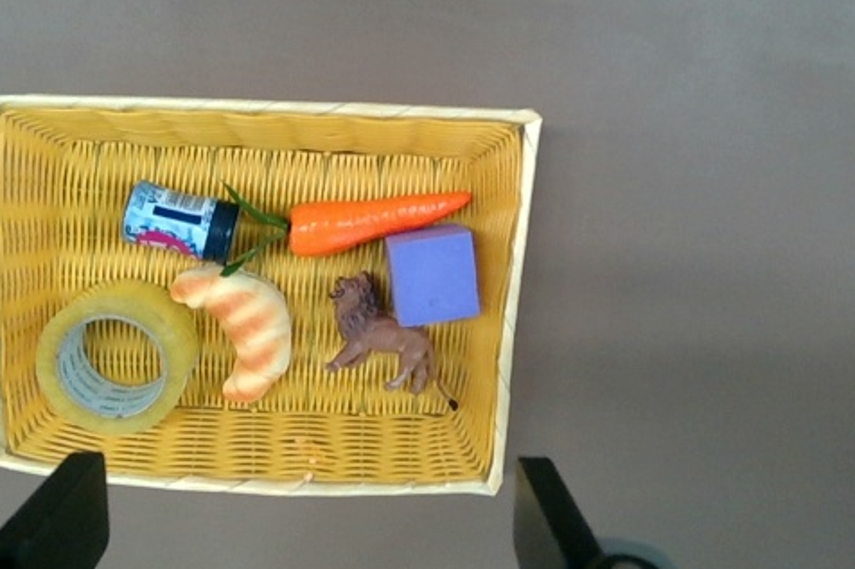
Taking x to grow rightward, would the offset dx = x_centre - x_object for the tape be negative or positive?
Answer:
positive
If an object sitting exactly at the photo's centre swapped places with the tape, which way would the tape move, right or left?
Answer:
right
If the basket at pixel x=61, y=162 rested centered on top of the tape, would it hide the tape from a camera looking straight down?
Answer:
yes
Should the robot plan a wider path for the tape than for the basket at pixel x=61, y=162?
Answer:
no
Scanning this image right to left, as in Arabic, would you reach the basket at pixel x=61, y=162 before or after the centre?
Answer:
after
